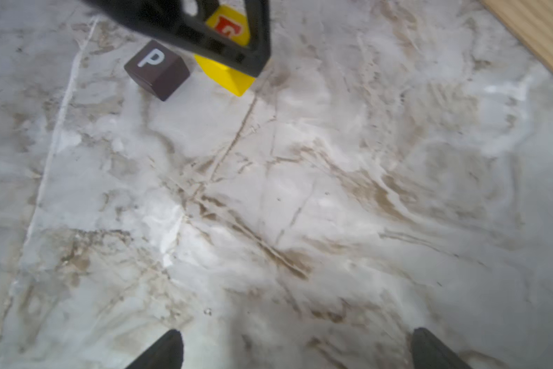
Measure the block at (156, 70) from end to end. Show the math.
Physical span: about 3.2 cm
Opposite edges: (141, 86), (174, 52)
Apparent span = sqrt((174 - 141)^2 + (86 - 52)^2) = 47 px
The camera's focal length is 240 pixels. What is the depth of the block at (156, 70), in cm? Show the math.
Depth = focal length * physical span / apparent span = 240 * 3.2 / 47 = 16.3 cm
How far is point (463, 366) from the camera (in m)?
0.073
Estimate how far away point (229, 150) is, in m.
0.156
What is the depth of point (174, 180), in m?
0.151
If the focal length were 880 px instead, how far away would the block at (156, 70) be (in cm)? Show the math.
Depth = focal length * physical span / apparent span = 880 * 3.2 / 47 = 59.9 cm
